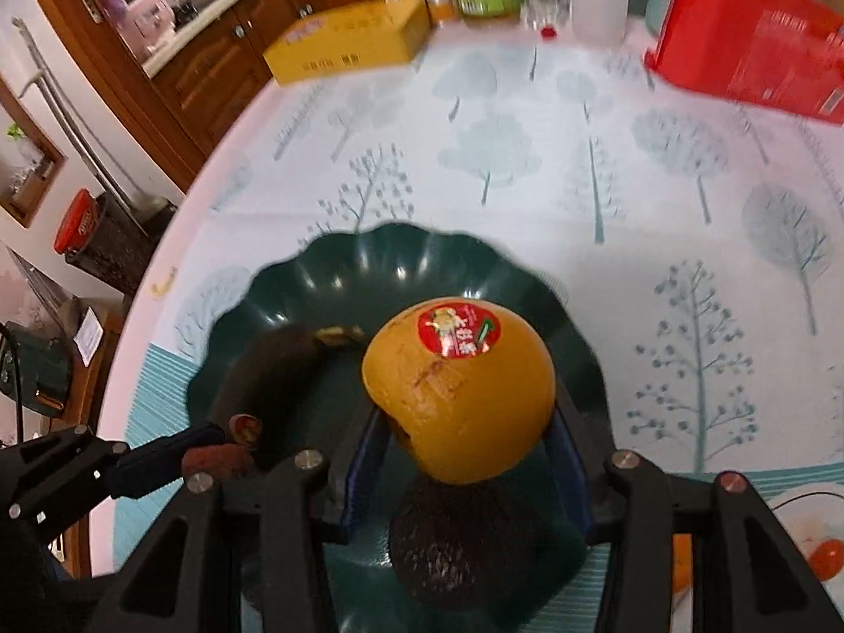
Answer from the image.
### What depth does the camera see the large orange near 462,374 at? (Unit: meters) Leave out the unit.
0.091

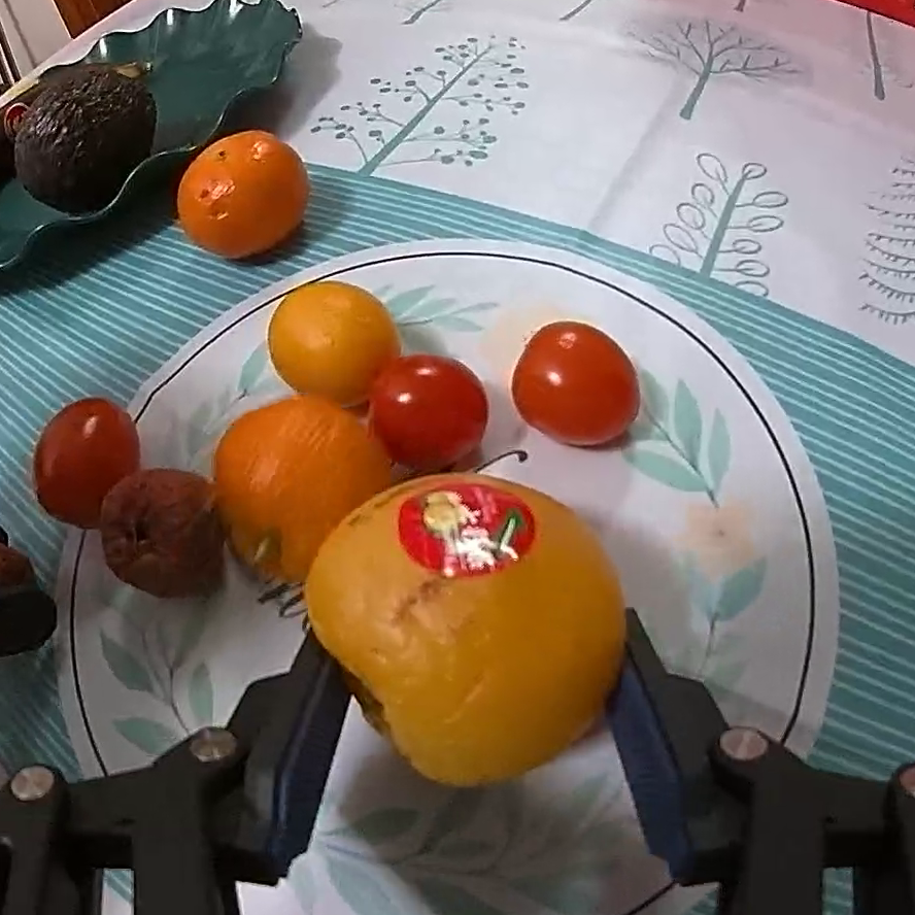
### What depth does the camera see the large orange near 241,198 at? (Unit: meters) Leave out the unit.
0.172

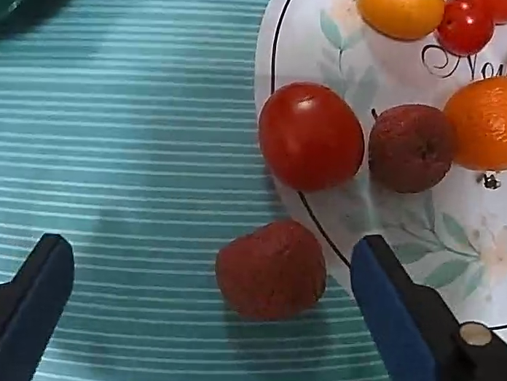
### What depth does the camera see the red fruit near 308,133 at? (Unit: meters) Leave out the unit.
0.132

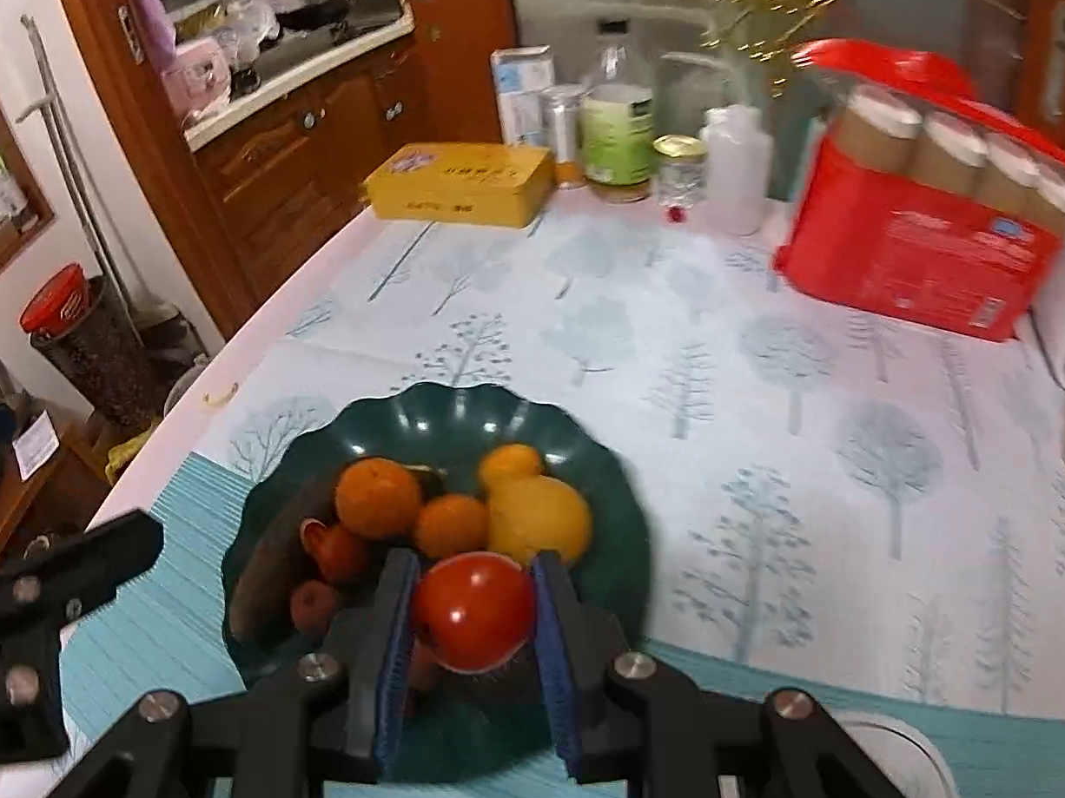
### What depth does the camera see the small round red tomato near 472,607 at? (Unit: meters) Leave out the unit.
0.104

